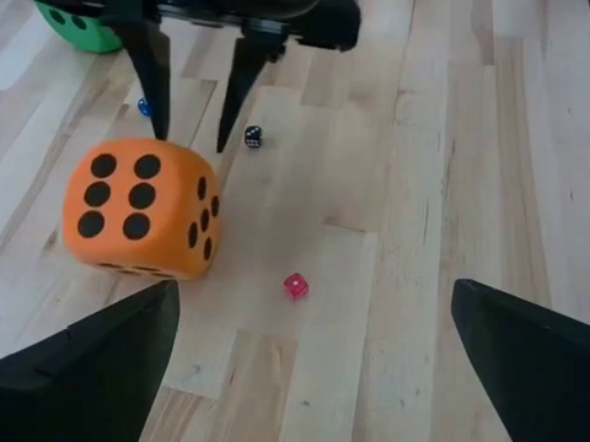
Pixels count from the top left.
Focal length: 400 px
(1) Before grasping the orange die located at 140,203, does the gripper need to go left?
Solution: yes
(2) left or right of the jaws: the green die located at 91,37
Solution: I'd say left.
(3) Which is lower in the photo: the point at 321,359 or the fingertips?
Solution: In the photo, the point at 321,359 appears lower than the fingertips.
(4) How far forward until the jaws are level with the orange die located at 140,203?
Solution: About 0.128 m, forward only.
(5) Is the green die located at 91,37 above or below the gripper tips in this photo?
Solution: The green die located at 91,37 appears above the gripper tips in the photo.
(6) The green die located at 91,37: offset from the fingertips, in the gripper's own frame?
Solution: The gripper should go 0.210 m left, 0.098 m up and 0.354 m forward.
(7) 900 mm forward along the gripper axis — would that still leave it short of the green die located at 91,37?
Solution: no
